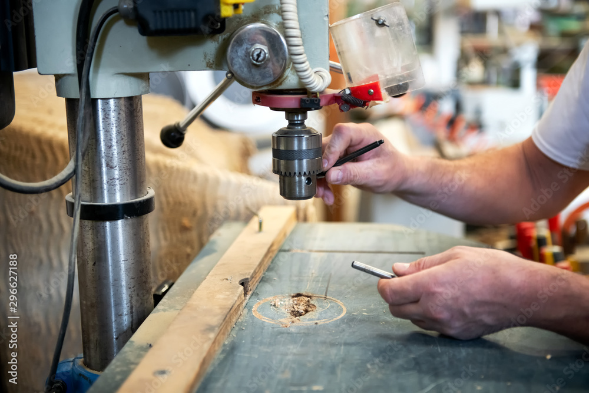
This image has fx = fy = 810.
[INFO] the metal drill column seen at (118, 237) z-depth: 102cm
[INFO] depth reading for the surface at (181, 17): 90cm
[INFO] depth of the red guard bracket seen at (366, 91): 100cm
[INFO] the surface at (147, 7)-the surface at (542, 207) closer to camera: the surface at (147, 7)
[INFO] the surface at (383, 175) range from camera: 127cm
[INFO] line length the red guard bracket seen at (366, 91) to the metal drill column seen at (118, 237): 36cm
